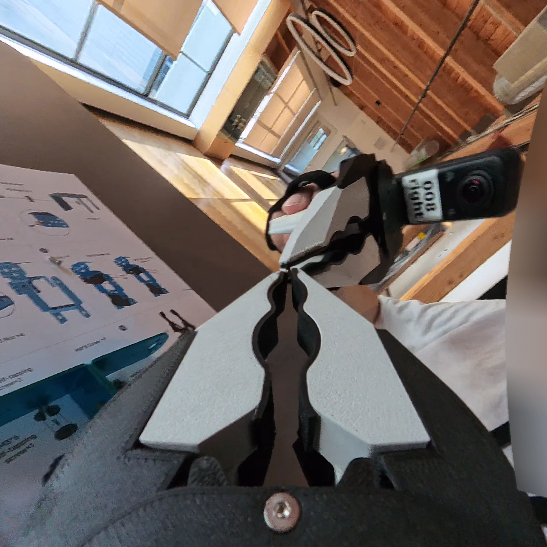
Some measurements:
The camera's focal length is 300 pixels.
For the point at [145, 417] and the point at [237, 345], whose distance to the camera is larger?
point at [237, 345]
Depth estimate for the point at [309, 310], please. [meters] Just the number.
0.102
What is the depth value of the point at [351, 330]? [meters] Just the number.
0.093
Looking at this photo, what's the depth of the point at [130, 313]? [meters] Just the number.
0.244
